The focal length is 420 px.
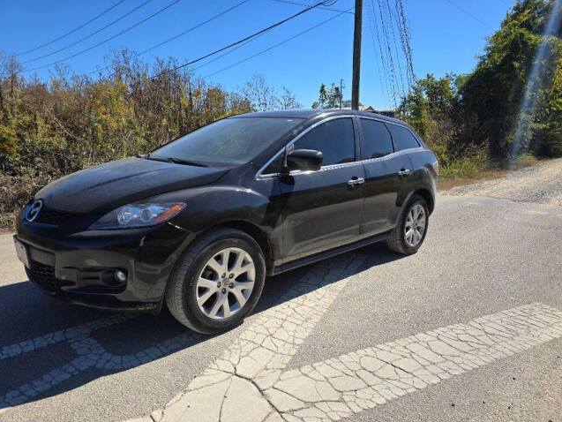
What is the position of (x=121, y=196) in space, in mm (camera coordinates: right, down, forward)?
(-1073, -98, 2794)

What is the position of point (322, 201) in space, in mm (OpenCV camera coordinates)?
(363, -81, 3645)

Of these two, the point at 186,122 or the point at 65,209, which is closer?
the point at 65,209

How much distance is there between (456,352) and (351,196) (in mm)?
1634

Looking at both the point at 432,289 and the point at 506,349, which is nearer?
the point at 506,349

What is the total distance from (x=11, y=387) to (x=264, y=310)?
1804 mm

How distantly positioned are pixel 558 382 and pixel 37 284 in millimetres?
3459

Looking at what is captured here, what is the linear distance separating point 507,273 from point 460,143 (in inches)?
505

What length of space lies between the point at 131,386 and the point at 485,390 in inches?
82.1

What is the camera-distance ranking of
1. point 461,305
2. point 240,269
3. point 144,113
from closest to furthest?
point 240,269 → point 461,305 → point 144,113

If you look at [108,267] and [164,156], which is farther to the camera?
[164,156]

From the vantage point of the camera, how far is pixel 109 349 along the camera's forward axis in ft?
9.28

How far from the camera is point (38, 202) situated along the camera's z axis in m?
3.06

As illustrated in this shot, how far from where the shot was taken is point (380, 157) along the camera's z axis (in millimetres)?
4450

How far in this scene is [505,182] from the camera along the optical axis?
478 inches

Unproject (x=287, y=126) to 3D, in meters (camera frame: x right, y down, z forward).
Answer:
(0.05, -0.75, 3.71)

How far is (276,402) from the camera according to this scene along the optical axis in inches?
90.9

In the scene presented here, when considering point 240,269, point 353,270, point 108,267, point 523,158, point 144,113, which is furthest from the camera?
point 523,158

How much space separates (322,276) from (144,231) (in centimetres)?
219

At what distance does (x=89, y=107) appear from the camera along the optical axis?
28.1ft

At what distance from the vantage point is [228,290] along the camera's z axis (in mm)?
3046

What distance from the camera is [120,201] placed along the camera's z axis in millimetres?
2747

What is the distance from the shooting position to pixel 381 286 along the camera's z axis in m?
4.08
